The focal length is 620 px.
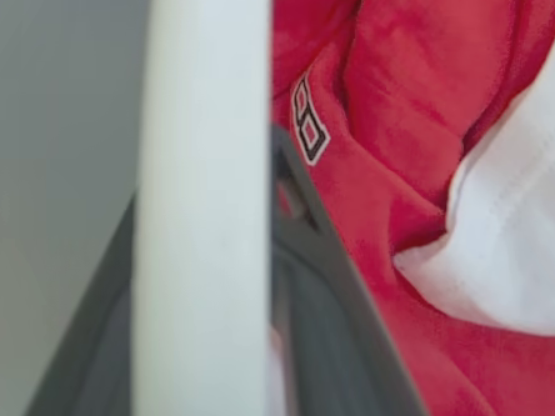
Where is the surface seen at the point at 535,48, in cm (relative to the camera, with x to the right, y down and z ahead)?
(5.6, -3.5, 13.8)

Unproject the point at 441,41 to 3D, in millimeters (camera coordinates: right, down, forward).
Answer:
(33, -34, 125)

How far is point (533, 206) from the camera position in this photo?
0.455 feet

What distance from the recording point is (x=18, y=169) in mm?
202

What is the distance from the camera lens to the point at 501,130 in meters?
0.135

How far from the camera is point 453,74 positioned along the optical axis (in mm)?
128

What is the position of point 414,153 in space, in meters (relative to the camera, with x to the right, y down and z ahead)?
(0.027, -0.011, 0.128)

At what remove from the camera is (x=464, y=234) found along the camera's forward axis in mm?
134

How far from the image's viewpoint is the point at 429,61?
0.411ft

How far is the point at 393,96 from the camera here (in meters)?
0.124

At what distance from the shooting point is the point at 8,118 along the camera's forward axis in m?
0.199

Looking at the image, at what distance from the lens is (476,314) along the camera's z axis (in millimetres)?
140
